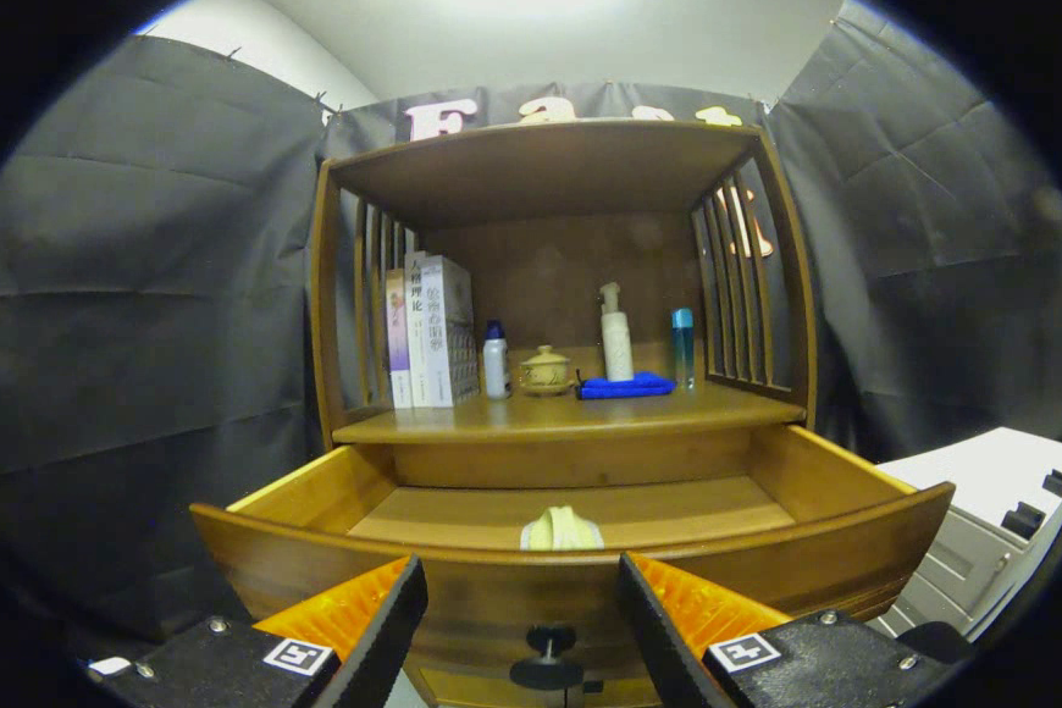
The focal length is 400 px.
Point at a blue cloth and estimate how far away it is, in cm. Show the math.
Position in the image: (626, 387)
Edges: (577, 389), (674, 382)
Size in the image = √((674 − 577)² + (389 − 382)²) = 97 px
Actual size ≈ 13.9 cm
Depth = focal length × actual size / size in the image = 400 × 13.9 / 97 = 57.3 cm
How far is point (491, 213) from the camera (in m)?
0.631
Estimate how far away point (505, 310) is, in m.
0.722
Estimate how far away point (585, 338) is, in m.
0.710
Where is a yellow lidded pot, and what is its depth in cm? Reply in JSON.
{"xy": [545, 374], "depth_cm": 60.3}
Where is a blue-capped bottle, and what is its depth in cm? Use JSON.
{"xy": [684, 347], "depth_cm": 59.5}
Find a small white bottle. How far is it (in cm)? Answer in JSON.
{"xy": [494, 364], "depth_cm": 60.9}
